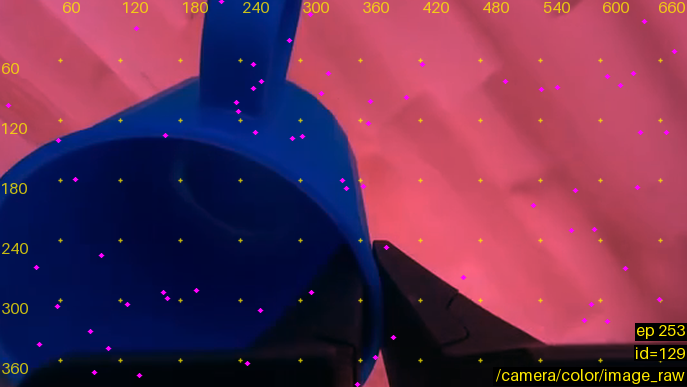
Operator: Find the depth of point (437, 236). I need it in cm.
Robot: approximately 29.4 cm
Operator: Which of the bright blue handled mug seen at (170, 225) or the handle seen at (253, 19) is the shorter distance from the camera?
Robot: the handle
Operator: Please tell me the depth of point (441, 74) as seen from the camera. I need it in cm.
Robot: approximately 25.7 cm
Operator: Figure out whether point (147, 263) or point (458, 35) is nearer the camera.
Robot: point (147, 263)
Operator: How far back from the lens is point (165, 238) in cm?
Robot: approximately 14.1 cm
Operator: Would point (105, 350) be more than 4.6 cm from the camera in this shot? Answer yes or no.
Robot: yes
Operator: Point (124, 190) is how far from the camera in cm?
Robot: approximately 12.6 cm
